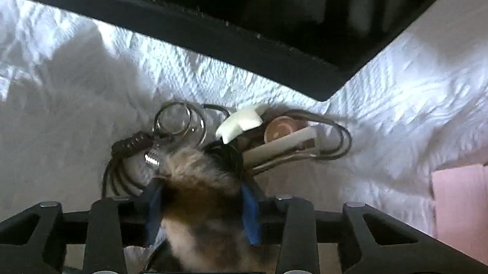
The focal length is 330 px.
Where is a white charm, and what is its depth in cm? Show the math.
Position in the image: (239, 124)
Edge pixels: (215, 135), (258, 112)
Span in pixels = √((258 - 215)² + (135 - 112)²) = 49 px
Actual span ≈ 2.4 cm
Depth = focal length × actual span / span in pixels = 330 × 2.4 / 49 = 16.2 cm
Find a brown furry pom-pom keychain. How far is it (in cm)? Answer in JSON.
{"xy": [204, 210], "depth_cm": 12.8}
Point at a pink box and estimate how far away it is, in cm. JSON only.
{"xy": [463, 210], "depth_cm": 17.2}
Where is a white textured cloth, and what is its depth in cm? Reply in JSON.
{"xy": [3, 87], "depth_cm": 12.9}
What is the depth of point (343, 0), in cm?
6.9
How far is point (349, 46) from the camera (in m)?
0.081
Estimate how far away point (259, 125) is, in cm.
17.1
